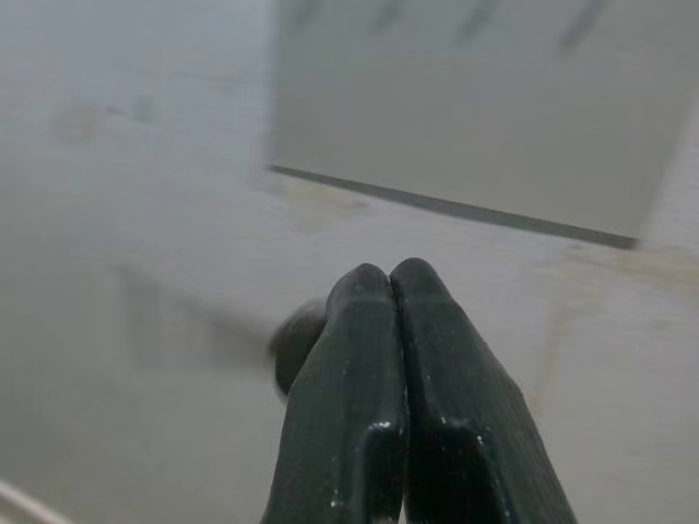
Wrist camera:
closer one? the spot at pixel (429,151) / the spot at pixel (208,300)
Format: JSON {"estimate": "spot at pixel (429,151)"}
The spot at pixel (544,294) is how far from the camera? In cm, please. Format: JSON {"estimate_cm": 32.8}
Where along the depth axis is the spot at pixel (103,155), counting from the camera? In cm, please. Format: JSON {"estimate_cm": 44.9}
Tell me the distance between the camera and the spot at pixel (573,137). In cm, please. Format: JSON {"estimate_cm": 28.6}
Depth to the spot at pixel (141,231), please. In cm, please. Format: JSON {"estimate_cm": 46.1}
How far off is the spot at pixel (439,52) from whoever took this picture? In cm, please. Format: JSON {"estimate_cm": 30.1}
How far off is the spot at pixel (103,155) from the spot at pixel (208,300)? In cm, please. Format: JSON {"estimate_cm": 18.0}
